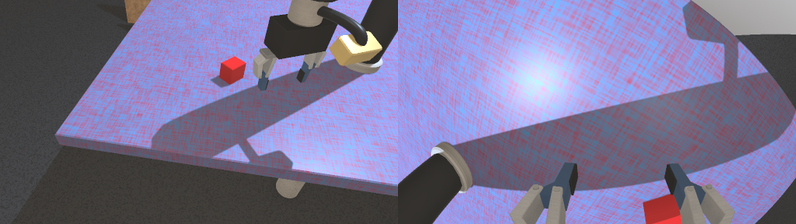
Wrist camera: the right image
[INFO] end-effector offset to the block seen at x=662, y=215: 1.9 in to the right, 3.0 in down, 0.4 in forward
